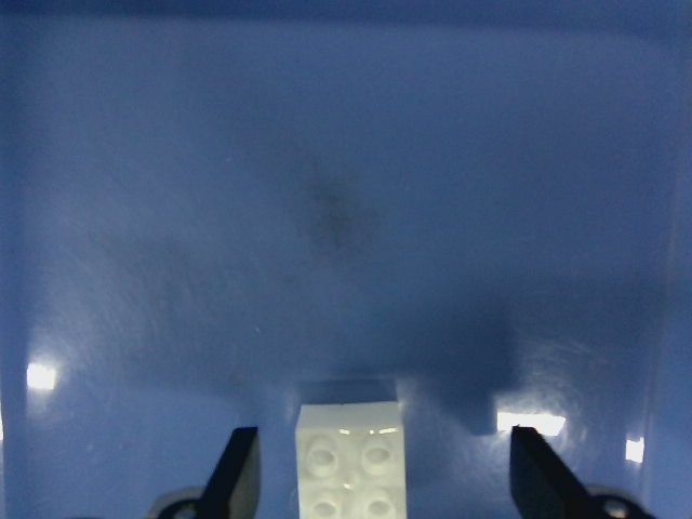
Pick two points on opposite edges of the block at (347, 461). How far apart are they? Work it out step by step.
Actual span ≈ 3.1 cm
Opposite edges: (298, 463), (404, 460)
Span in pixels = √((404 − 298)² + (463 − 460)²) = 106 px
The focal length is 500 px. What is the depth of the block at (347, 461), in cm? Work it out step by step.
Distance from the camera = focal length × actual span / span in pixels = 500 × 3.1 / 106 = 14.6 cm
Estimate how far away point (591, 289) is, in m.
0.158
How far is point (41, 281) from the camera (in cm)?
16.3
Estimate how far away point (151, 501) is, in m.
0.171
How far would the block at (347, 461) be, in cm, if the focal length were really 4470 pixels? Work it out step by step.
Distance from the camera = focal length × actual span / span in pixels = 4470 × 3.1 / 106 = 130.7 cm
